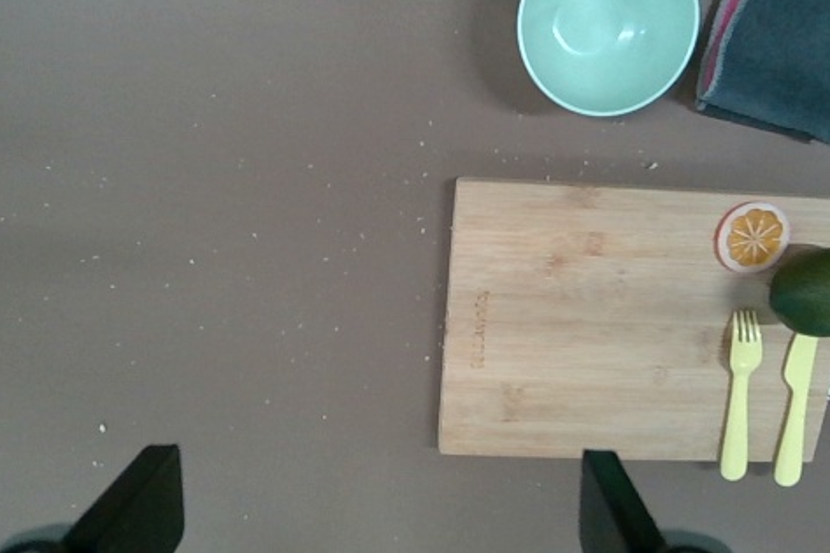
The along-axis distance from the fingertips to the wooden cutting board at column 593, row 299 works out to 0.367 metres.
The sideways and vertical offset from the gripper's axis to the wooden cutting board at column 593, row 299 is 0.142 metres to the right and 0.046 metres down.
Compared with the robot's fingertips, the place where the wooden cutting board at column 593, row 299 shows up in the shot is higher.
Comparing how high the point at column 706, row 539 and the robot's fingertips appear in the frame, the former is lower.
